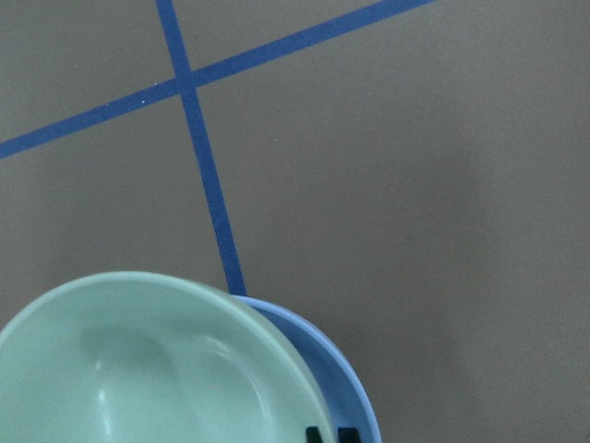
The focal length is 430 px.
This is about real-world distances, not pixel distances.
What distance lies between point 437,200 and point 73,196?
21.1cm

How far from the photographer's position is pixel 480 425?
21.2cm

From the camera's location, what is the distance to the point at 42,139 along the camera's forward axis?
0.263m

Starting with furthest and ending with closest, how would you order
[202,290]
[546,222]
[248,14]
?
[248,14] > [546,222] > [202,290]

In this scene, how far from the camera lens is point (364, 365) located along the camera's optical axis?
22.3 centimetres

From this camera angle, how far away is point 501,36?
0.213 metres

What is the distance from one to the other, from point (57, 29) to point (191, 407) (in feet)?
0.777

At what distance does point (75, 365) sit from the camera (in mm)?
185

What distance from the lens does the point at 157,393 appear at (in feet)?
0.618

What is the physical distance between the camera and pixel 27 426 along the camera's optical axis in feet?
0.582

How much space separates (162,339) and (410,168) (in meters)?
0.146

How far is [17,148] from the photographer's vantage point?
0.266 meters

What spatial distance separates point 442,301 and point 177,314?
0.427 feet

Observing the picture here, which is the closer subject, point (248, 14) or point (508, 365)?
point (508, 365)

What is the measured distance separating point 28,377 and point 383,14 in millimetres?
241

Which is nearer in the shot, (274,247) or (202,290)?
(202,290)

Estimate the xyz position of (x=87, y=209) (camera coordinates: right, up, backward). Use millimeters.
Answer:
(-125, 7, -256)

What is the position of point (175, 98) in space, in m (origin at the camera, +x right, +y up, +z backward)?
(-0.069, 0.070, -0.246)

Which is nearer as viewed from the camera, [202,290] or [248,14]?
[202,290]

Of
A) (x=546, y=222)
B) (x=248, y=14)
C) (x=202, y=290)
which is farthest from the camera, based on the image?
(x=248, y=14)

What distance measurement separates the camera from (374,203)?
22.4cm

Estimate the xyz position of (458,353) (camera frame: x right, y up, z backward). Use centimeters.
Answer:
(8.3, -6.8, -21.5)

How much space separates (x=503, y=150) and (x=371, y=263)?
8.7 centimetres
